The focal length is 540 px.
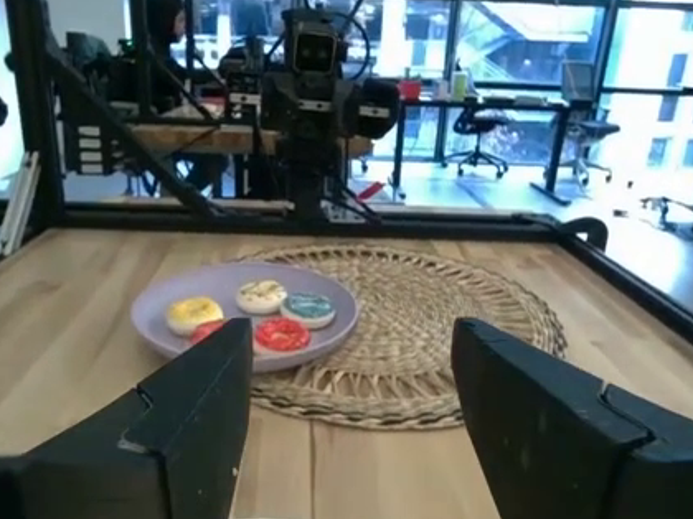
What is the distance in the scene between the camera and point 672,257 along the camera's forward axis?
10.215ft

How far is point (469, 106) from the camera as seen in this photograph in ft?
13.809

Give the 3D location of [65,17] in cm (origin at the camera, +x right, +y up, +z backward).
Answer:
(-178.4, 153.9, -324.8)

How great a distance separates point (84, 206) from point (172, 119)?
3.594 ft

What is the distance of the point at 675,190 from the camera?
410.5 cm

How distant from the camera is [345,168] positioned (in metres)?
0.793

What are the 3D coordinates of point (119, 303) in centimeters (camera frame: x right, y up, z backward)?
(-22.8, -4.5, -52.3)

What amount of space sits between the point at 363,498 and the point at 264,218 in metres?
0.502

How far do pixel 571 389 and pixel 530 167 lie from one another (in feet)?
15.414

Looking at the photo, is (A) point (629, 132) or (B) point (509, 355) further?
(A) point (629, 132)

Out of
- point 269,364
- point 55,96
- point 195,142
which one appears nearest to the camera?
point 269,364

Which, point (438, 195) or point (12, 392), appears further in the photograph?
point (438, 195)

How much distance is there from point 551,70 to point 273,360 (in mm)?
4593

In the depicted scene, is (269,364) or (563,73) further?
(563,73)

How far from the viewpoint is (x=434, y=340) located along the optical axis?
49.2 cm

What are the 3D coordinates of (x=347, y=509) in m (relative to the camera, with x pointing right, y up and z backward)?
(0.000, -0.143, -0.306)

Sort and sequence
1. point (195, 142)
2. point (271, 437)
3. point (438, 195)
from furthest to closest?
point (438, 195), point (195, 142), point (271, 437)

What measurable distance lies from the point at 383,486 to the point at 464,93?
425.7 cm

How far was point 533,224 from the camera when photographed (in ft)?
2.670

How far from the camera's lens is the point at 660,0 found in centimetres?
420.0

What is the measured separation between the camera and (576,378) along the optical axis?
0.079m

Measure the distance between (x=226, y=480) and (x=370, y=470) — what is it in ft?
0.896

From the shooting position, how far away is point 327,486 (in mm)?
322
